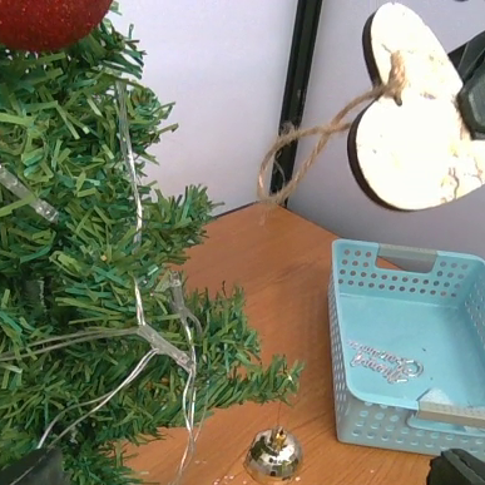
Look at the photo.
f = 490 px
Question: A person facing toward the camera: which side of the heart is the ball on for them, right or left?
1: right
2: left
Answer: 1

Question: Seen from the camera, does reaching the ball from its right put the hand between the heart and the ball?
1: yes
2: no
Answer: 1

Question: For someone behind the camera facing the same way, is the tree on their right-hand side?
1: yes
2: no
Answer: 2

